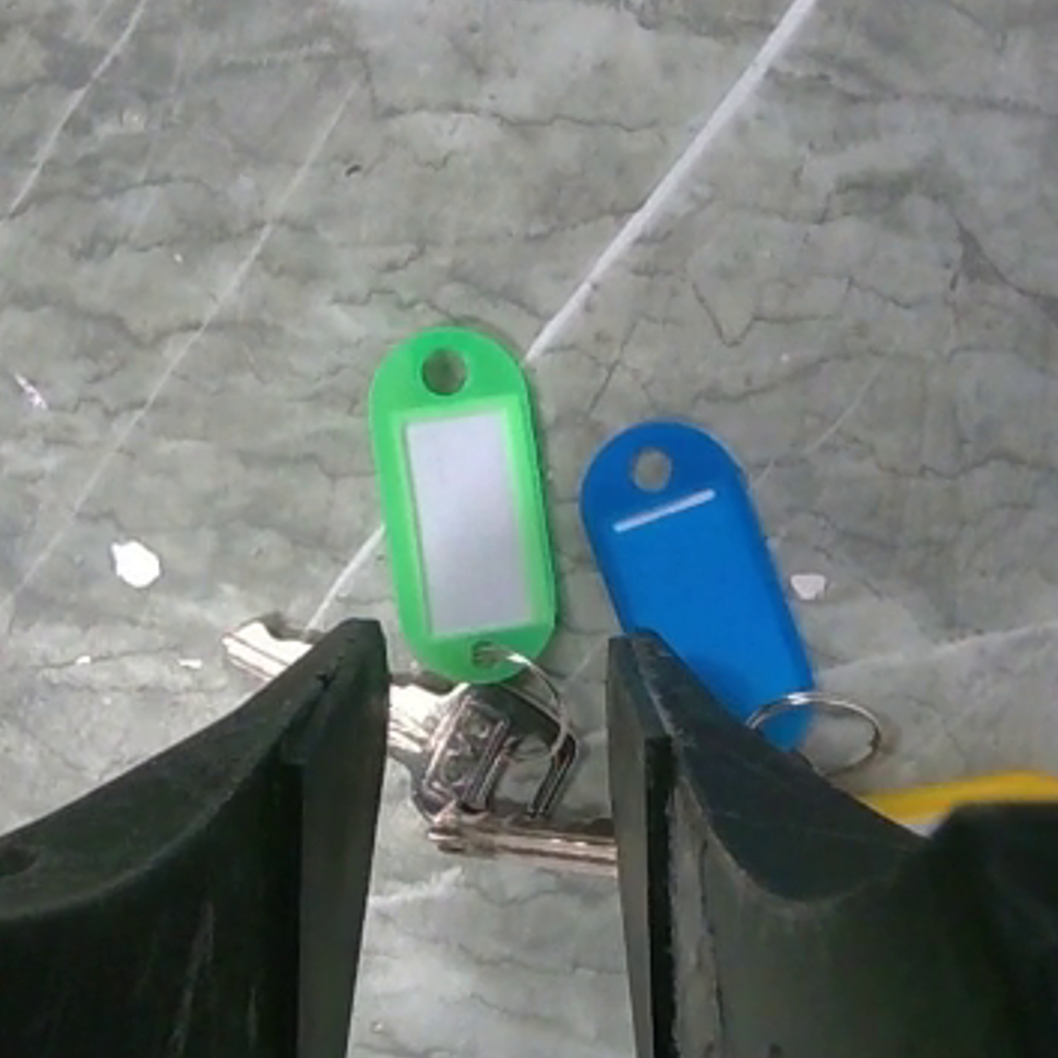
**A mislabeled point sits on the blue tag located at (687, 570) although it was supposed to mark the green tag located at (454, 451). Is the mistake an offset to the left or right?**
right

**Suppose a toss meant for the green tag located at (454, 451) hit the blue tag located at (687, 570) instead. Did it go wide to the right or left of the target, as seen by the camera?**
right

